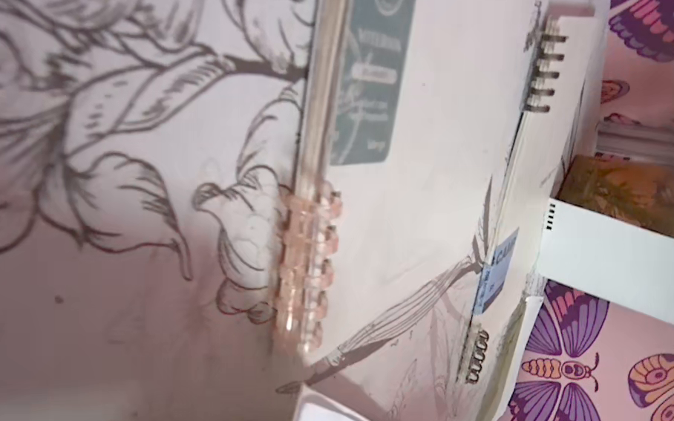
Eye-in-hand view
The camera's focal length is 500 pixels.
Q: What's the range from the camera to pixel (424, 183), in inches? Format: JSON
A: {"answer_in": 8.1}
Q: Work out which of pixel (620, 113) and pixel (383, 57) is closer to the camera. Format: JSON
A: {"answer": "pixel (383, 57)"}
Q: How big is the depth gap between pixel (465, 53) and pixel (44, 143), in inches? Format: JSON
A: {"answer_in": 5.2}
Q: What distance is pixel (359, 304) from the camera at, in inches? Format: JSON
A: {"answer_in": 7.1}
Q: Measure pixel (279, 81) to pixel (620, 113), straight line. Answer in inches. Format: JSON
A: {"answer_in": 30.6}
